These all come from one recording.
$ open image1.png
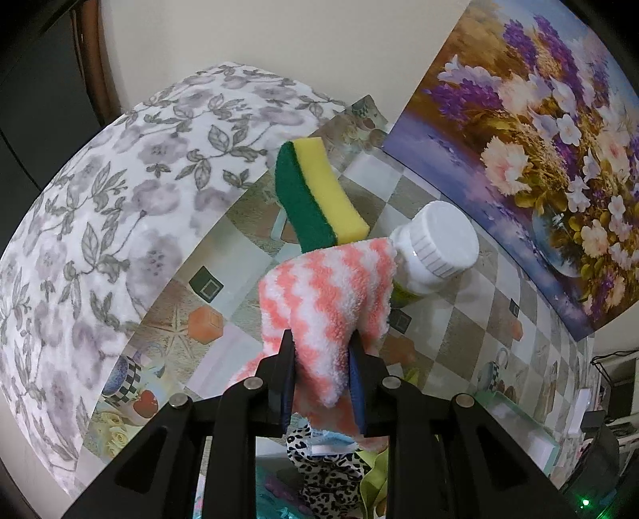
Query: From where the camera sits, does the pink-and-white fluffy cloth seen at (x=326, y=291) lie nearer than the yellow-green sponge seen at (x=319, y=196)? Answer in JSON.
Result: {"value": true}
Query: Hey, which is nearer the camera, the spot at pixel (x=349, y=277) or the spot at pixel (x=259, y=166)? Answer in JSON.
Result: {"value": "spot at pixel (x=349, y=277)"}
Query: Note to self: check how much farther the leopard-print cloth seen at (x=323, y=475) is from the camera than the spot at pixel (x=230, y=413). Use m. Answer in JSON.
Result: {"value_m": 0.083}
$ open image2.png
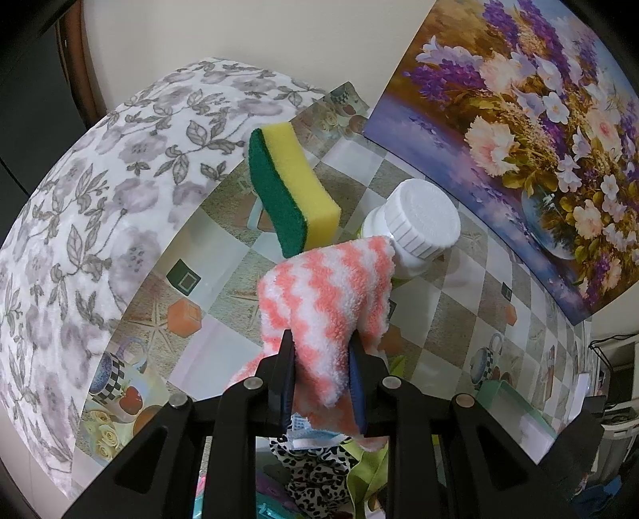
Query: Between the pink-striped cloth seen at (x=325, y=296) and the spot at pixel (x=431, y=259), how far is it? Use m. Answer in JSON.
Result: {"value_m": 0.081}
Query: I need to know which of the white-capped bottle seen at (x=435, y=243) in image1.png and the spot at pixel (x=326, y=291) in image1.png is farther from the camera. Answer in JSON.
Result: {"value": "white-capped bottle seen at (x=435, y=243) in image1.png"}
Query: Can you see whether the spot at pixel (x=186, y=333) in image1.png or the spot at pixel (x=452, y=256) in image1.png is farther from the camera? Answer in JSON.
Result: {"value": "spot at pixel (x=186, y=333) in image1.png"}
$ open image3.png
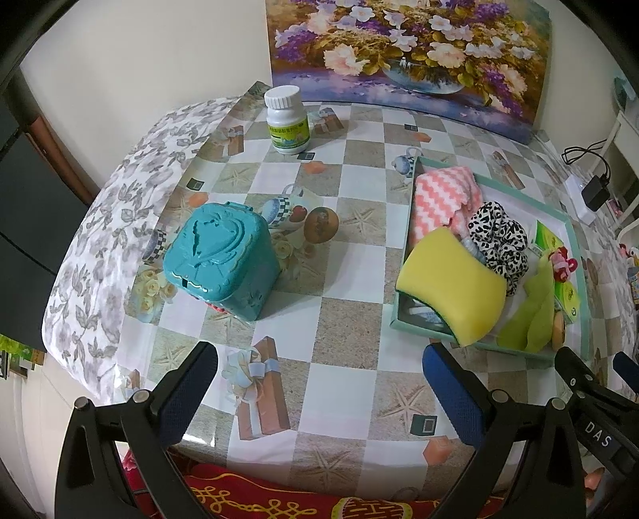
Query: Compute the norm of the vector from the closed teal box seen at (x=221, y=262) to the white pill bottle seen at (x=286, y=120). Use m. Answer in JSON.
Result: {"value_m": 0.239}
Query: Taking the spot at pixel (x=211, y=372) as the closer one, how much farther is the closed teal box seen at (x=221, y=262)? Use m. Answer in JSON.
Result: {"value_m": 0.076}
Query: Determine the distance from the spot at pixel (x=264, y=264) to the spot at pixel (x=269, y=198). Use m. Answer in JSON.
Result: {"value_m": 0.139}
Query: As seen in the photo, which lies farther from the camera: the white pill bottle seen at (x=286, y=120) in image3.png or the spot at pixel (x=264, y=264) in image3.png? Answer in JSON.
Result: {"value": "white pill bottle seen at (x=286, y=120) in image3.png"}
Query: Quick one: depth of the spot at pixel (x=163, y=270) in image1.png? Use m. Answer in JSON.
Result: {"value_m": 0.193}
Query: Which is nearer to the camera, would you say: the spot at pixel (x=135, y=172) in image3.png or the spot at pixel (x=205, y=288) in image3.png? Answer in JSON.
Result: {"value": "spot at pixel (x=205, y=288) in image3.png"}
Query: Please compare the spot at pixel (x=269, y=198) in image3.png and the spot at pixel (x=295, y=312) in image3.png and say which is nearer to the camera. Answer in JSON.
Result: {"value": "spot at pixel (x=295, y=312) in image3.png"}
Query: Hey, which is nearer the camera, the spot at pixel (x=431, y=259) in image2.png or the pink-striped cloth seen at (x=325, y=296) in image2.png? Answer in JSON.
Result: {"value": "pink-striped cloth seen at (x=325, y=296) in image2.png"}
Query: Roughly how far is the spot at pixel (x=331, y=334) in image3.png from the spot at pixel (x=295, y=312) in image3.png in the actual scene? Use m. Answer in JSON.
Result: {"value_m": 0.043}
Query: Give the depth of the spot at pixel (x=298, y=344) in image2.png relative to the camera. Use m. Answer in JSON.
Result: {"value_m": 0.105}
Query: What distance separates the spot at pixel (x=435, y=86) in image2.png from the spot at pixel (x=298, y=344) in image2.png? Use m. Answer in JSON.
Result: {"value_m": 0.313}
